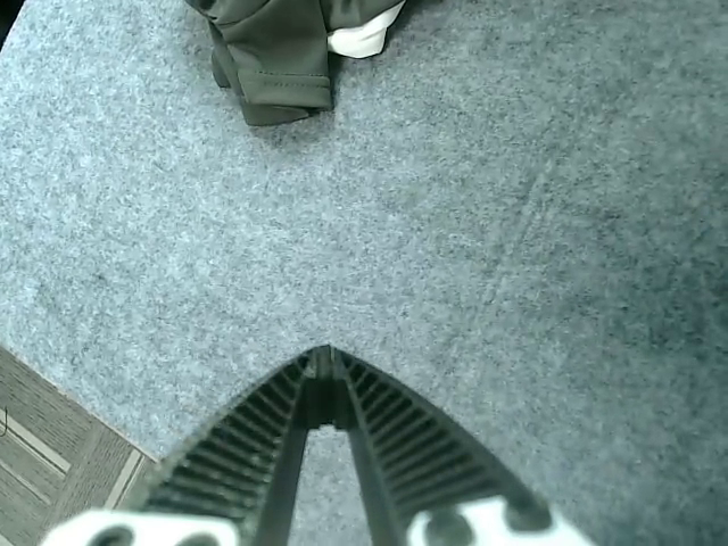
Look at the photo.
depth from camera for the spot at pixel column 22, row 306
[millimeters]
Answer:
349 mm
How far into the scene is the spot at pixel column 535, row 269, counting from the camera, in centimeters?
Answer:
26.8 cm
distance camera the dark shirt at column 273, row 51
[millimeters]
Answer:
287 mm
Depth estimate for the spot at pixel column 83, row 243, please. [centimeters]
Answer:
34.2 cm
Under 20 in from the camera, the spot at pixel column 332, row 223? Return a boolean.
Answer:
true
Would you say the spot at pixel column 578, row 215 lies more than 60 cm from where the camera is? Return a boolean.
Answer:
false
